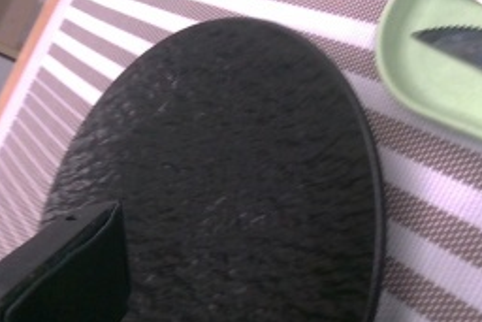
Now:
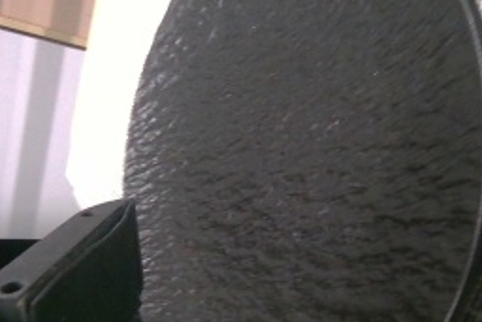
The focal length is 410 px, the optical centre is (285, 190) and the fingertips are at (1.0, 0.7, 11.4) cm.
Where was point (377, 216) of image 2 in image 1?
[286, 304]
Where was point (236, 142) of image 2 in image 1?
[167, 210]
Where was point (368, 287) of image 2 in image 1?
out of view
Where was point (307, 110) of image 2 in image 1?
[239, 199]
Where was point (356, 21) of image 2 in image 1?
[291, 140]
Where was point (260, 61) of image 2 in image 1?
[203, 145]
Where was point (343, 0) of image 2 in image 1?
[282, 120]
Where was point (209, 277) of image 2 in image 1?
out of view
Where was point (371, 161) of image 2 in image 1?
[288, 257]
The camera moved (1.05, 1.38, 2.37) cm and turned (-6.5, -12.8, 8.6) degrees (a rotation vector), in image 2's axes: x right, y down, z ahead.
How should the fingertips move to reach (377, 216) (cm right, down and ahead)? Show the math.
Match in image 1: (286, 304)
Lens distortion: small
Without the rotation = (286, 304) rotated by (6.5, 12.8, -8.6) degrees = (392, 249)
Parallax in y = 249 - 216 = 33 px
Pixels from centre = 249 - 190 = 59 px
Depth = (focal length * move down - pixels from centre * move ahead) / parallax = (410 * 1.38 - 59 * 2.37) / 33 = (565.8 - 139.83) / 33 = 425.97 / 33 = 12.9 cm
Right of the camera = (x - centre x) * depth / focal length = (377 - 285) * 12.9 / 410 = 2.9 cm
Down from the camera = (y - centre y) * depth / focal length = (216 - 190) * 12.9 / 410 = 0.8 cm
From the fingertips = (right, down, depth) - fingertips = (2.9, 0.8, 12.9) - (1.0, 0.7, 11.4) = (1.9, 0.1, 1.5) cm
Would closing now pinch that exact spot? maybe
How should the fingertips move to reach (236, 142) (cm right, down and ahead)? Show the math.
Match in image 1: (167, 210)
Lens distortion: small
Without the rotation = (167, 210) rotated by (6.5, 12.8, -8.6) degrees = (262, 174)
Parallax in y = 174 - 142 = 32 px
Pixels from centre = 174 - 190 = -16 px
Depth = (focal length * move down - pixels from centre * move ahead) / parallax = (410 * 1.38 - (-16) * 2.37) / 32 = (565.8 - (-37.92)) / 32 = 603.72 / 32 = 18.9 cm
Right of the camera = (x - centre x) * depth / focal length = (236 - 285) * 18.9 / 410 = -2.3 cm
Down from the camera = (y - centre y) * depth / focal length = (142 - 190) * 18.9 / 410 = -2.2 cm
From the fingertips = (right, down, depth) - fingertips = (-2.3, -2.2, 18.9) - (1.0, 0.7, 11.4) = (-3.3, -2.9, 7.5) cm
Would closing now pinch that exact spot? no
